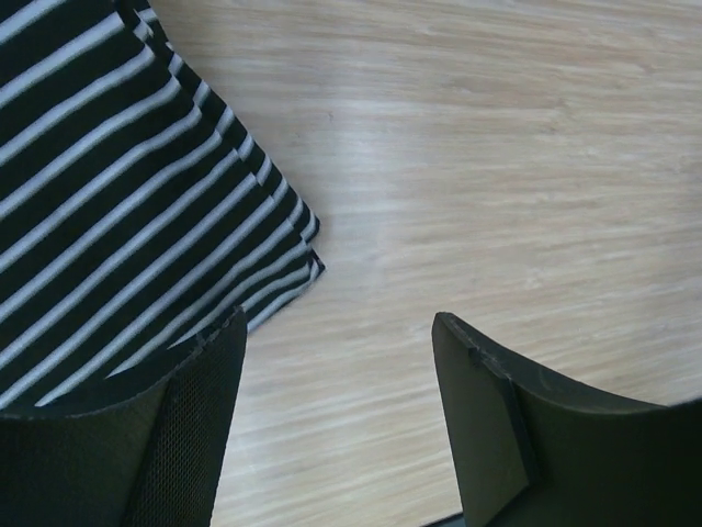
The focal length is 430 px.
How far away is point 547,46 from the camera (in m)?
0.186

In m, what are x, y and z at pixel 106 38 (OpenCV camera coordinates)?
(-0.073, -0.067, 0.127)

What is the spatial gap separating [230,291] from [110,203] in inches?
2.16

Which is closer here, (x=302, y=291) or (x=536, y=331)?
(x=302, y=291)

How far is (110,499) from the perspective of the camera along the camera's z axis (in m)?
0.065

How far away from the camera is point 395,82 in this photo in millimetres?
168

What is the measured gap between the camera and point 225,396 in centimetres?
12.0

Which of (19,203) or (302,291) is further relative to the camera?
(302,291)

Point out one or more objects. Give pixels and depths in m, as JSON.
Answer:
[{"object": "desk", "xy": [494, 165], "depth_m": 0.201}]

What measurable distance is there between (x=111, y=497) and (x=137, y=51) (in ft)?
0.408

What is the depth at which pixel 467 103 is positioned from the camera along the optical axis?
7.19 inches

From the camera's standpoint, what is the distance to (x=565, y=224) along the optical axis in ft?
0.768

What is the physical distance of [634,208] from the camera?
25.0 cm

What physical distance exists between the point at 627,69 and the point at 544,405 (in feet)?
0.687

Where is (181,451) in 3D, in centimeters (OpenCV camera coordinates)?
(-3.5, 3.9, 8.9)

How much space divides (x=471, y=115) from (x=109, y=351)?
17.7cm

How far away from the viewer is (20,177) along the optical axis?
13.3cm

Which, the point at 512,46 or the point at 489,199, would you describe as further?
the point at 489,199
